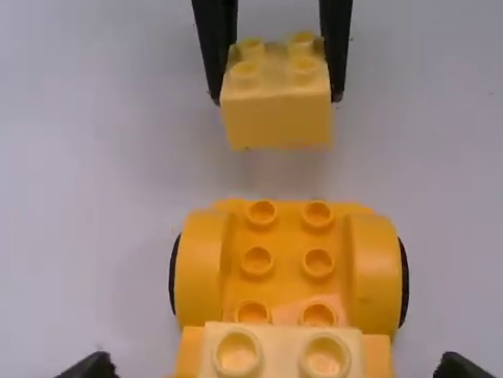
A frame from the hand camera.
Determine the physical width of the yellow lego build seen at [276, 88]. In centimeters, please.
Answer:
3.2
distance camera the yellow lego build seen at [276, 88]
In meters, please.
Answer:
0.118
